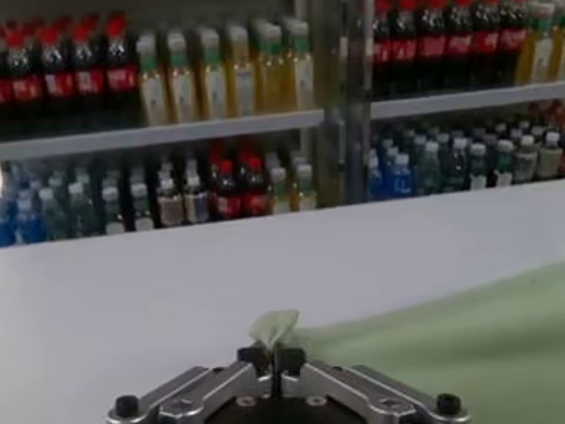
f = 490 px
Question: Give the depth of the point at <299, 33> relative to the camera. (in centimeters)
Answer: That's 116.2 cm.

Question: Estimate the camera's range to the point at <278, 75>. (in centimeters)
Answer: Around 118.9 cm.

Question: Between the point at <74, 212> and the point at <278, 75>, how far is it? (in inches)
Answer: Around 24.1 in, point to point.

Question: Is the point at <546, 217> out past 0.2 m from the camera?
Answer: yes

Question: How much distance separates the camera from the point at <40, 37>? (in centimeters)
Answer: Its depth is about 105.8 cm.

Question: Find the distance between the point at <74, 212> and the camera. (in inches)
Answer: 46.8 in from the camera.

